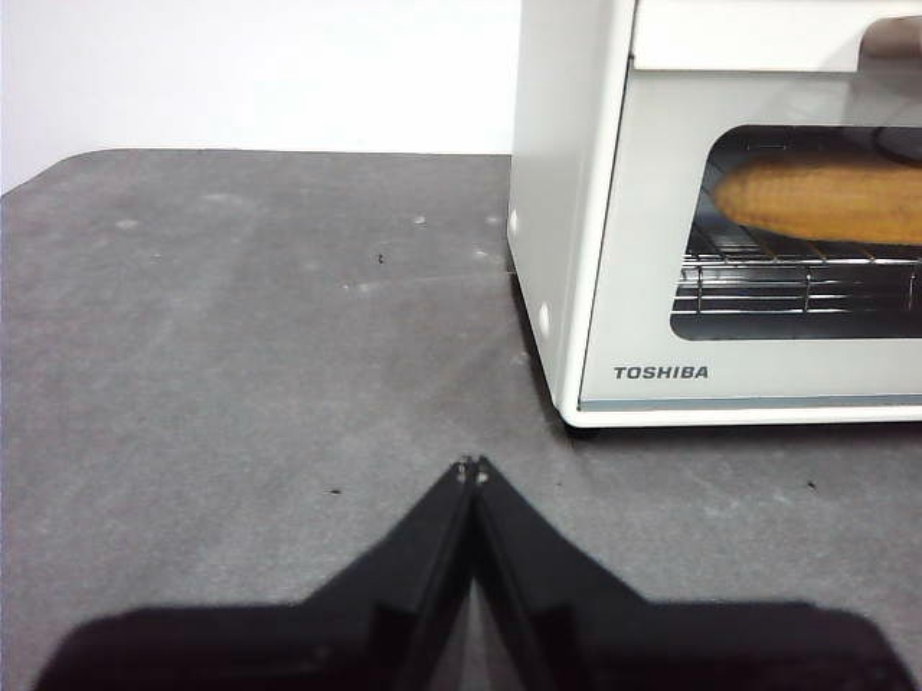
To line the gripper up with the corn at column 821, row 199 in its own frame, it must move 3.7 centimetres up.
Relative to my fingers, the corn at column 821, row 199 is on my right.
Along where the gripper points, the separation between its tips and the oven at column 656, row 308 is 14.7 centimetres.
